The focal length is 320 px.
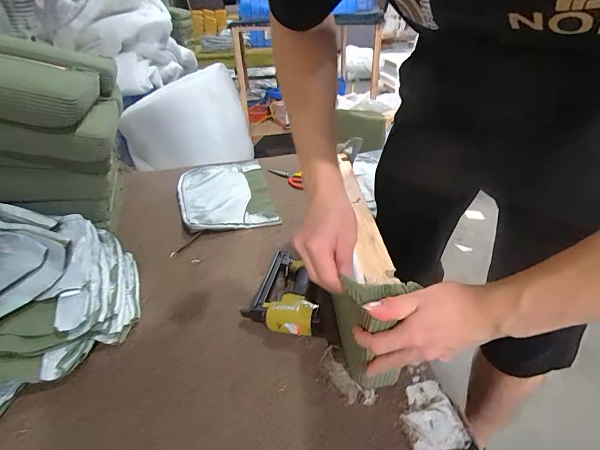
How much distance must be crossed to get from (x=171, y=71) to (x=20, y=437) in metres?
2.055

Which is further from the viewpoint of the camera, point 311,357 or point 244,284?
point 244,284

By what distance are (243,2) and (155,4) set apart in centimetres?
64.1

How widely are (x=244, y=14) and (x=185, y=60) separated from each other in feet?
2.578

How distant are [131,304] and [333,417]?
409mm

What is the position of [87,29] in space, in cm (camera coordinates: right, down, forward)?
(-100.9, -92.9, 149.6)

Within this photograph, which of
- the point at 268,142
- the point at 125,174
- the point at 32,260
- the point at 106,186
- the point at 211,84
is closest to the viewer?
the point at 32,260

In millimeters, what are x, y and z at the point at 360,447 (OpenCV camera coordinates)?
(76, 282, 418)

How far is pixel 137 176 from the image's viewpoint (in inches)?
39.10

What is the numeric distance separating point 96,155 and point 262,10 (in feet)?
4.551

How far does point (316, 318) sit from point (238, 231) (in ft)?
1.144

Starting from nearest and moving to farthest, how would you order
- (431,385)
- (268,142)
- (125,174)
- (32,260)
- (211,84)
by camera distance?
(431,385)
(32,260)
(125,174)
(211,84)
(268,142)

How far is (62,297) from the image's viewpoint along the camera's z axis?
1.736 feet

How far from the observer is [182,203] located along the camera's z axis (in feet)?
2.997

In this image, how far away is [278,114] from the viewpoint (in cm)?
190.7

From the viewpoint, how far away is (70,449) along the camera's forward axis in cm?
42.2

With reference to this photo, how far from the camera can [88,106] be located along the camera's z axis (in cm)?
60.7

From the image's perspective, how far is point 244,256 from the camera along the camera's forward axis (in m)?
0.742

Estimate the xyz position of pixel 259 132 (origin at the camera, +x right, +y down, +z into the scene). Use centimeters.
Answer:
(-24.4, -55.6, 191.1)

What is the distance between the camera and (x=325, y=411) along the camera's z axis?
0.451 metres

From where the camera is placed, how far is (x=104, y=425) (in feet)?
1.467

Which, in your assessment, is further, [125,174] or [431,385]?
[125,174]
